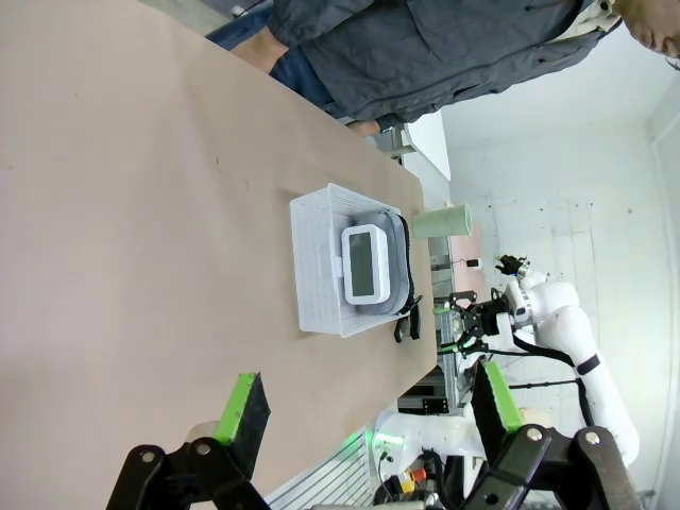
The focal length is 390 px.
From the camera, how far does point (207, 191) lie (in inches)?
16.57

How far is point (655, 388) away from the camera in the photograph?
2370mm

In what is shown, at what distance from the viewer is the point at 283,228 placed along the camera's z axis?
543mm

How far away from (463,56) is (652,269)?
3.09 meters

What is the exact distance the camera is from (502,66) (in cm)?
61.3

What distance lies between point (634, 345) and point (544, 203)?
149.1 cm

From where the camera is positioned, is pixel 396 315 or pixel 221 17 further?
pixel 221 17

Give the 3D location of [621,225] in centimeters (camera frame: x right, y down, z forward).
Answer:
(237.8, -29.6, 264.2)

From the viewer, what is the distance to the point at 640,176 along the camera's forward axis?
2.53 meters

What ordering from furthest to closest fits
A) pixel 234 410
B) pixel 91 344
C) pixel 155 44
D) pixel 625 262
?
pixel 625 262, pixel 155 44, pixel 91 344, pixel 234 410

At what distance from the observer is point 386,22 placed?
56.7 centimetres

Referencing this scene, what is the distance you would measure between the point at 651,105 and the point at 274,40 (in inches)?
124.01

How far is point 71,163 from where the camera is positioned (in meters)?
0.27

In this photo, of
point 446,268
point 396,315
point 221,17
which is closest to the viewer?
point 396,315

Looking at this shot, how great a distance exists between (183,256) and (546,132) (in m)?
3.45

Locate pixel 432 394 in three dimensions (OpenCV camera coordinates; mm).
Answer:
(553, 795, 2149)

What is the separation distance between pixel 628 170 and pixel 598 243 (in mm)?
713

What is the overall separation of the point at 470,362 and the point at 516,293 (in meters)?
1.38

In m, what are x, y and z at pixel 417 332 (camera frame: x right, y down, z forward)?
(0.194, 0.179, 0.946)

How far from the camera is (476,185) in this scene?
10.954ft

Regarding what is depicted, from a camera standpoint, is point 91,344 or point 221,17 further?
point 221,17

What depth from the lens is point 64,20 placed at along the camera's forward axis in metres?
0.25

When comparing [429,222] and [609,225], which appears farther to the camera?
[609,225]
